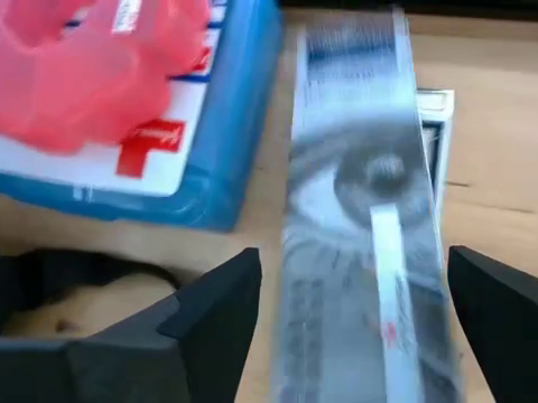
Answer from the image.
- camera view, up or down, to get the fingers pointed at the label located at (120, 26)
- In this camera frame, the fingers aim at the label located at (120, 26) once they move up.
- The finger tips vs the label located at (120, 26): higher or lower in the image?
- In the image, the finger tips appear lower than the label located at (120, 26).
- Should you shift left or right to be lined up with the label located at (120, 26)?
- Compared with the jaws, the label located at (120, 26) is off to the left.
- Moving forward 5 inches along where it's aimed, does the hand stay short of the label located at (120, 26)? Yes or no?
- No.
